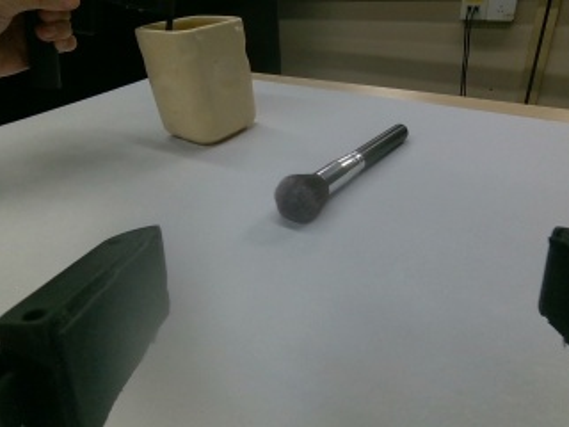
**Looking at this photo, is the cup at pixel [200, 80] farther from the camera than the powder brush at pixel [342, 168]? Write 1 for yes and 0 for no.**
1

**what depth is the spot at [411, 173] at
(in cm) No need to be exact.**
31 cm

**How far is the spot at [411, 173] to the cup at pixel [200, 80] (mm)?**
207 mm

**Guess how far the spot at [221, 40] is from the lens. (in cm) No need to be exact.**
36 cm

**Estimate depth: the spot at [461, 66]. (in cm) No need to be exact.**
135 cm

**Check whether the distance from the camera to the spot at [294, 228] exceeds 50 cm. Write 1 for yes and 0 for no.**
0

